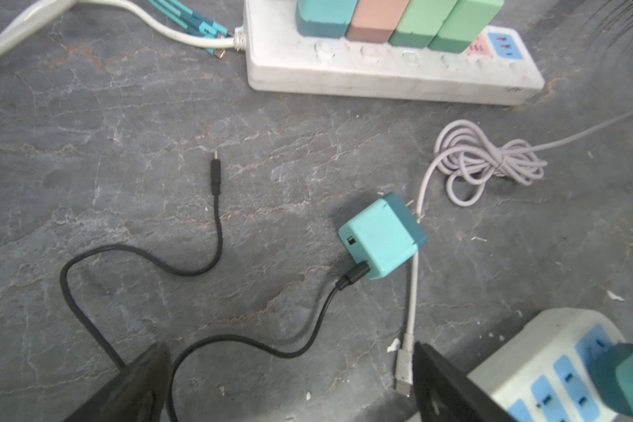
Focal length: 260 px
Sorting the small white power strip at (534,377) and the long power strip at (492,73) by pixel row counted from the top, smallest first, which ends up first in the list: the long power strip at (492,73) or the small white power strip at (534,377)?
(1) the small white power strip
(2) the long power strip
2
Would pushing the small white power strip at (534,377) toward the gripper mean moving it rightward in the camera's view?
(1) yes
(2) no
2
